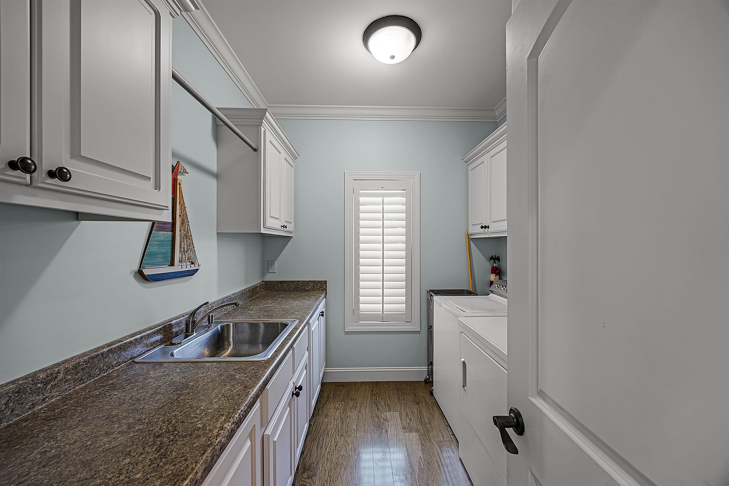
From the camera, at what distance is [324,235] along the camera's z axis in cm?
327

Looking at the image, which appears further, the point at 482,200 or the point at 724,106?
the point at 482,200

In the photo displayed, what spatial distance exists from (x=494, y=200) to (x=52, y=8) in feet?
8.44

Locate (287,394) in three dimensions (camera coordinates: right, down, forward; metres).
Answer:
(-0.37, 0.72, 1.56)

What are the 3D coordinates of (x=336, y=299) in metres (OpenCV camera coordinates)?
(-0.28, 0.57, 3.28)

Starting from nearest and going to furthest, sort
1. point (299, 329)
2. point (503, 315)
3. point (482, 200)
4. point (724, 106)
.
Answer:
point (724, 106) < point (299, 329) < point (503, 315) < point (482, 200)

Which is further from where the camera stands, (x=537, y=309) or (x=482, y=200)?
(x=482, y=200)

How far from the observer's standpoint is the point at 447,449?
2152 mm

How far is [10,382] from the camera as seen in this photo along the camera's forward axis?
0.87 m

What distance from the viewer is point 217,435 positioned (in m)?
0.78

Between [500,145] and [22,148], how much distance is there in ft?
8.35

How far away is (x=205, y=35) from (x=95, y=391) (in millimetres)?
2031

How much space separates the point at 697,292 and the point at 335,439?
7.76 ft

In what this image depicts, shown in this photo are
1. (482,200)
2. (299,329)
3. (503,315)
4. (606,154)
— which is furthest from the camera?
(482,200)

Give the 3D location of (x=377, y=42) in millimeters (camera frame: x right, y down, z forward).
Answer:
(82, -1289, 2102)

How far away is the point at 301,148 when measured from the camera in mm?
3268

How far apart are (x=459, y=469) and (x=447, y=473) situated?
0.08 m

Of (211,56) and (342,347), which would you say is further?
(342,347)

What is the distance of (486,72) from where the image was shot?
8.60ft

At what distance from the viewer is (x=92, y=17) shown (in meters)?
0.75

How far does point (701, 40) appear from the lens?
0.38 meters

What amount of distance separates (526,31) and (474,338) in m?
1.52

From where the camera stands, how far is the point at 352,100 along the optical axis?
3109 millimetres
